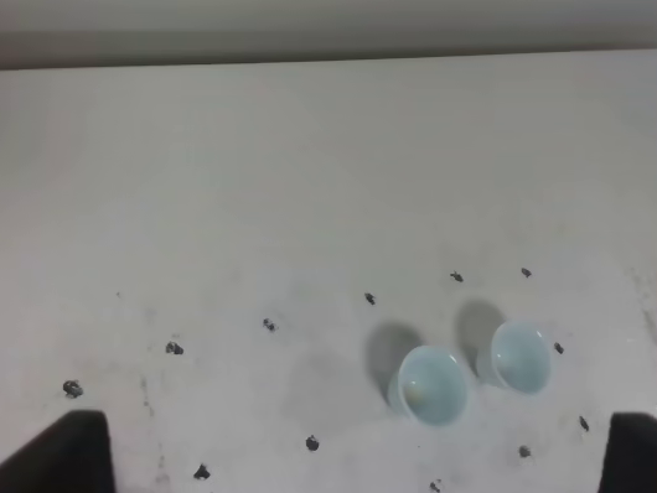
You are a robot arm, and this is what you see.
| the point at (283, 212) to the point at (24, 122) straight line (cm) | 18.0 |
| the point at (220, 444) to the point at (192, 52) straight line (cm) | 32.4 |
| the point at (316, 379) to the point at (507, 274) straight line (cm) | 20.3 |
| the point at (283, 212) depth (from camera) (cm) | 54.4 |
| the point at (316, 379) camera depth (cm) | 51.5 |
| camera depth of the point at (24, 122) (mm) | 479 |
